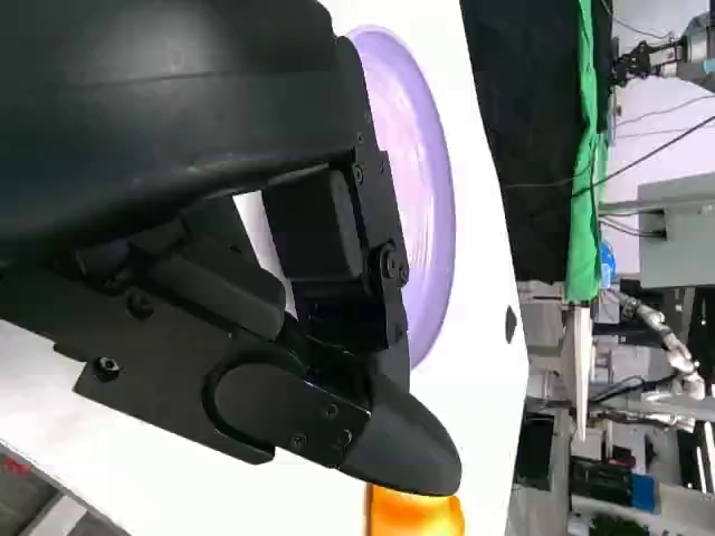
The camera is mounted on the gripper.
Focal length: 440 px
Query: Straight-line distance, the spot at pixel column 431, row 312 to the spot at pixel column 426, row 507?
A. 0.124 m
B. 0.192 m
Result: A. 0.124 m
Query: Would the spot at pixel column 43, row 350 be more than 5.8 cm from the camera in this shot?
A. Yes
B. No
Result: A. Yes
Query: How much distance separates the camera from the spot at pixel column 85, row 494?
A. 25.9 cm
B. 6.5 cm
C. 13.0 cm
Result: C. 13.0 cm
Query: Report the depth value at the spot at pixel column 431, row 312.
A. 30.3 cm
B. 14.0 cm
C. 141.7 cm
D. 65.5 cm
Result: A. 30.3 cm
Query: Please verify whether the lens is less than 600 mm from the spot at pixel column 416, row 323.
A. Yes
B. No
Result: A. Yes
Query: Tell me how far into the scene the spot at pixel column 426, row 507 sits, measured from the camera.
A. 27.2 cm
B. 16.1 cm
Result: A. 27.2 cm
